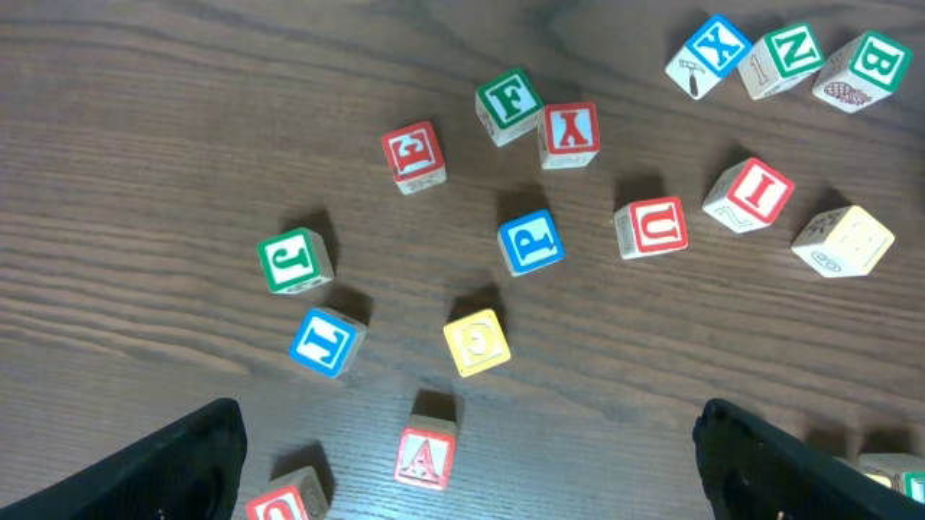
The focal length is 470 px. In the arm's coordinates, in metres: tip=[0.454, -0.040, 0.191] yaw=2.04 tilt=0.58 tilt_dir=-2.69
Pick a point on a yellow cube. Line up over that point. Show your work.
Yellow cube: pixel (480, 351)
Where the gripper would land: (459, 357)
Error right in the picture ≈ 0.012 m
Error up in the picture ≈ 0.003 m
Picture right, in the arm's axes = (cos(yaw), sin(yaw)) = (cos(2.04), sin(2.04)) = (-0.452, 0.892)
Picture up, in the arm's axes = (-sin(yaw), cos(yaw)) = (-0.892, -0.452)
Move = error right × picture right + error up × picture up = 0.012 × (-0.452, 0.892) + 0.003 × (-0.892, -0.452) = (-0.008, 0.009) m
New position = tip + move = (0.454, -0.040) + (-0.008, 0.009) = (0.446, -0.031) m
Length of the move = √((-0.008)² + 0.009²) = 0.012 m
Lined up before the move (within 0.02 m)? 0.012 < 0.02, so yes
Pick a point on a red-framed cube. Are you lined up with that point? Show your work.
Red-framed cube: pixel (409, 143)
Where the gripper would land: (459, 357)
Error right in the picture ≈ -0.030 m
Error up in the picture ≈ 0.122 m
Picture right, in the arm's axes = (cos(yaw), sin(yaw)) = (cos(2.04), sin(2.04)) = (-0.452, 0.892)
Picture up, in the arm's axes = (-sin(yaw), cos(yaw)) = (-0.892, -0.452)
Move = error right × picture right + error up × picture up = -0.030 × (-0.452, 0.892) + 0.122 × (-0.892, -0.452) = (-0.095, -0.082) m
New position = tip + move = (0.454, -0.040) + (-0.095, -0.082) = (0.359, -0.122) m
Length of the move = √((-0.095)² + (-0.082)²) = 0.125 m
Lined up (within 0.02 m)? 0.125 ≥ 0.02, so no
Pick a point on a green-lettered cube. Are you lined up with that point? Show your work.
Green-lettered cube: pixel (294, 252)
Where the gripper would land: (459, 357)
Error right in the picture ≈ -0.094 m
Error up in the picture ≈ 0.058 m
Picture right, in the arm's axes = (cos(yaw), sin(yaw)) = (cos(2.04), sin(2.04)) = (-0.452, 0.892)
Picture up, in the arm's axes = (-sin(yaw), cos(yaw)) = (-0.892, -0.452)
Move = error right × picture right + error up × picture up = -0.094 × (-0.452, 0.892) + 0.058 × (-0.892, -0.452) = (-0.009, -0.110) m
New position = tip + move = (0.454, -0.040) + (-0.009, -0.110) = (0.445, -0.150) m
Length of the move = √((-0.009)² + (-0.110)²) = 0.110 m
Lined up (within 0.02 m)? 0.110 ≥ 0.02, so no
